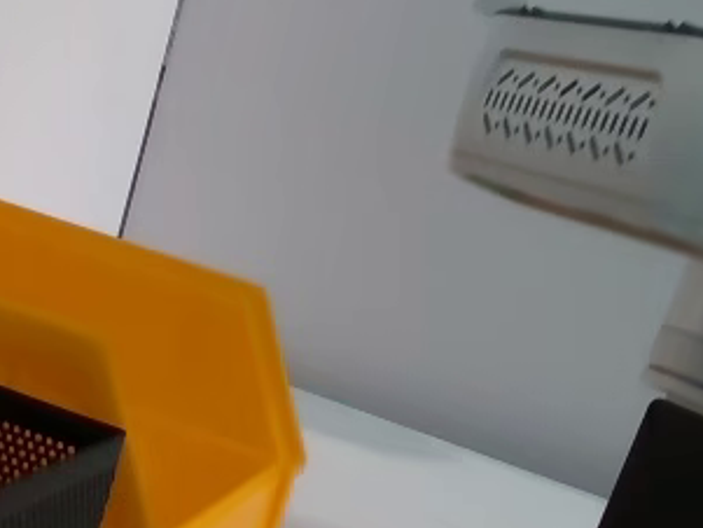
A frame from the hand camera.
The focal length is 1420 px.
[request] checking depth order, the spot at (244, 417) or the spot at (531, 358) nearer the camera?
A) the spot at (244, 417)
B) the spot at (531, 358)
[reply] A
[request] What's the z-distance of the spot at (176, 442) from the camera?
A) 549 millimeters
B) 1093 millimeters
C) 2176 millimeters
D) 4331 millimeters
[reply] A
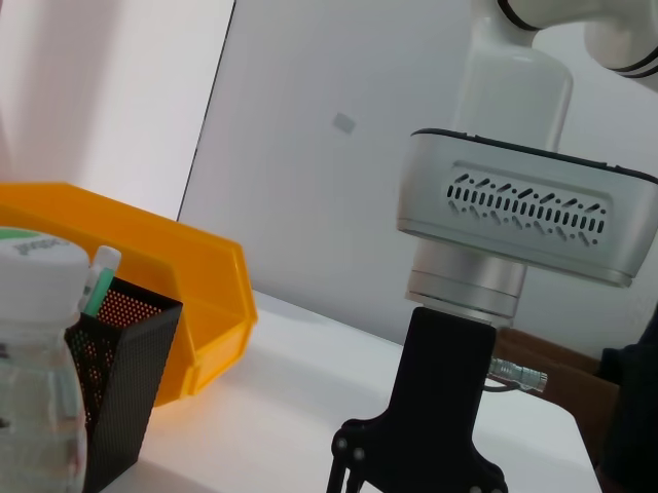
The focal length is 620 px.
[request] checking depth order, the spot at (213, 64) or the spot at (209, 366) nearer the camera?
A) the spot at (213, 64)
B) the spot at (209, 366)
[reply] B
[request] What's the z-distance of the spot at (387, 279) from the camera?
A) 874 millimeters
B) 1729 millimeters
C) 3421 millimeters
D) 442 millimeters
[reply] A
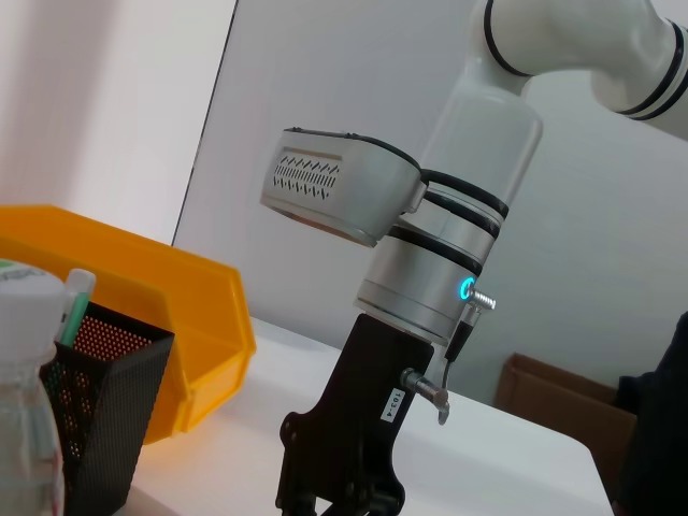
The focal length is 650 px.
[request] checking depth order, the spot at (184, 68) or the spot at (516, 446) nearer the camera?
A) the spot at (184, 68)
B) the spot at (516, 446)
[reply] B
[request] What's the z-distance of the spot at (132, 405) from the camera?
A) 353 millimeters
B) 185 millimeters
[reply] A
